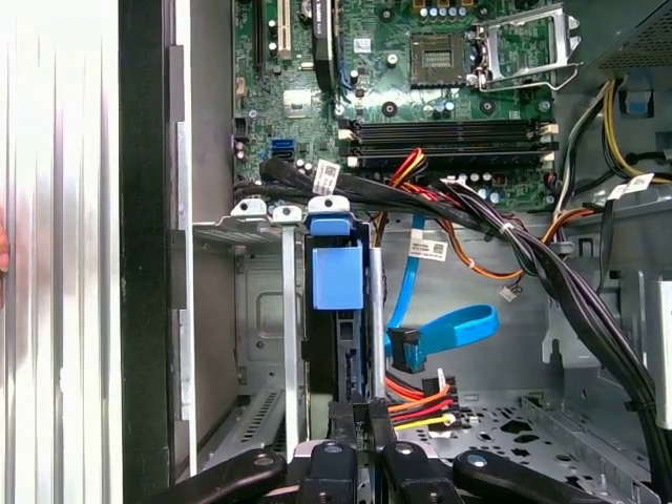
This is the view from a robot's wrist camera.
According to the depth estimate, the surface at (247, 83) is 32.1 centimeters from the camera.
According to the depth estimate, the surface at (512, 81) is 31.4 centimeters from the camera.
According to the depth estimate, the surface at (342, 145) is 30.7 centimeters from the camera.
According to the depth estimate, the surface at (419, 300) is 33.1 centimeters from the camera.
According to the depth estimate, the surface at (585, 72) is 29.4 centimeters from the camera.
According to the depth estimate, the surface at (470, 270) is 33.1 centimeters from the camera.
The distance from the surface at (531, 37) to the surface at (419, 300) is 22.0 centimeters.
